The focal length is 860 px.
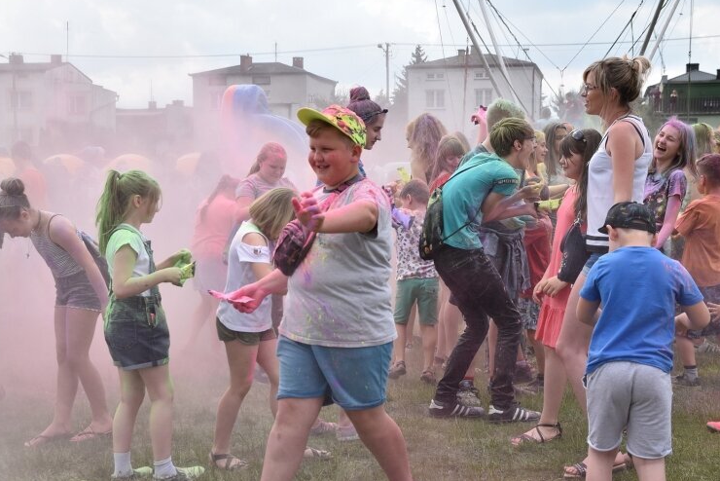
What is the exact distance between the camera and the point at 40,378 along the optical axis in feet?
23.6

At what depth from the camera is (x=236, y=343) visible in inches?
185

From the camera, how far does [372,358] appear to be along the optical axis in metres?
3.51

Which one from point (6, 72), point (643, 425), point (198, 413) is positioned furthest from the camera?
point (6, 72)

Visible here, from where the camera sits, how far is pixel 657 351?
3.41 meters

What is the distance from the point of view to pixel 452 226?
539 cm

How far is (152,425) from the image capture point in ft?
14.5

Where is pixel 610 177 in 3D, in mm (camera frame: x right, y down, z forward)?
(1189, -298, 4072)

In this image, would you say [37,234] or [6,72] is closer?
[37,234]

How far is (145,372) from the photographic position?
4475 millimetres

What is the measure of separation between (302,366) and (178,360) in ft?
15.4

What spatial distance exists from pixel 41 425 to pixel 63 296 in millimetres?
940

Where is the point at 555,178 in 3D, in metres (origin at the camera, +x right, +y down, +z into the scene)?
(2.05, -0.65, 8.99)

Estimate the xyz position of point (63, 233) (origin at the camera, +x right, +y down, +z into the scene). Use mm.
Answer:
(-1851, -46, 5342)

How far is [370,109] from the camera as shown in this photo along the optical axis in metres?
4.89

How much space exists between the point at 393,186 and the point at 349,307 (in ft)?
17.1

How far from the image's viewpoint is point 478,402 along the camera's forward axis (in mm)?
5970

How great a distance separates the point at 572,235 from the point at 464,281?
1006 mm

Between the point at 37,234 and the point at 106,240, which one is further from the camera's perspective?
the point at 37,234

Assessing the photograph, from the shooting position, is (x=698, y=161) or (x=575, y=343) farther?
(x=698, y=161)

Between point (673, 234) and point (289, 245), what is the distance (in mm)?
4715

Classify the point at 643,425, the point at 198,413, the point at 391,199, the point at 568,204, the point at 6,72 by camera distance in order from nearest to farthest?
the point at 643,425
the point at 391,199
the point at 568,204
the point at 198,413
the point at 6,72

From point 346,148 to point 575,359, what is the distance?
1817 mm
